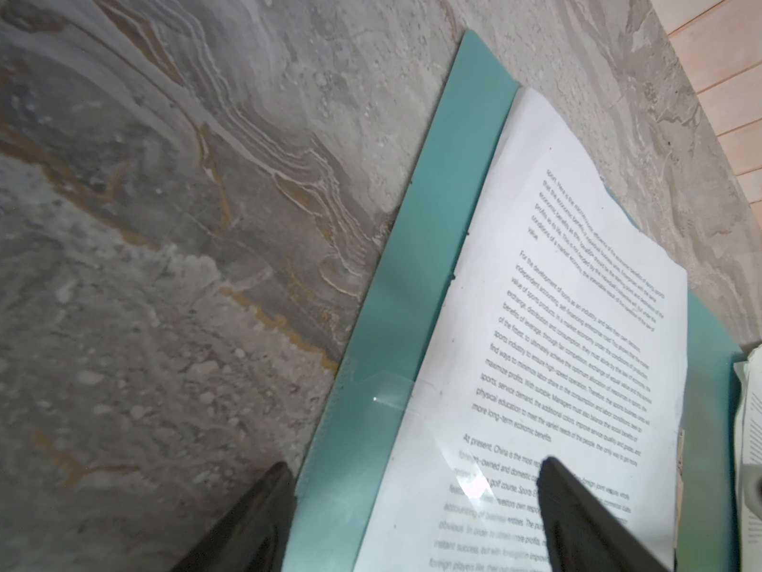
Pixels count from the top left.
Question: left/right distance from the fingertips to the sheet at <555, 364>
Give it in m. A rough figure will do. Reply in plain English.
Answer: My estimate is 0.08 m to the right.

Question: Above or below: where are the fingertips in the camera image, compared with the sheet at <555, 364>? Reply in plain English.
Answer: In the camera image, the fingertips are below the sheet at <555, 364>.

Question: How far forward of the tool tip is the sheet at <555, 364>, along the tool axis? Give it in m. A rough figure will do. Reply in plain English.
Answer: Roughly 0.07 m ahead of the tips.

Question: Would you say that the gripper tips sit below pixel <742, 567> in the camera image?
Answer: No.

